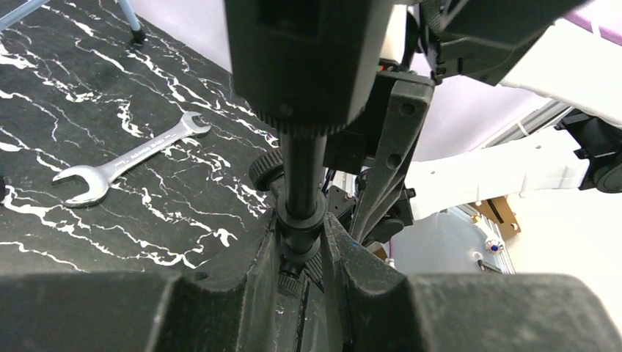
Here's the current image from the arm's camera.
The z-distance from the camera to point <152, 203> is 36.6 cm.
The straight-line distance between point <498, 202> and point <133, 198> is 267.3 cm.
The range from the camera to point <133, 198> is 35.6 cm.
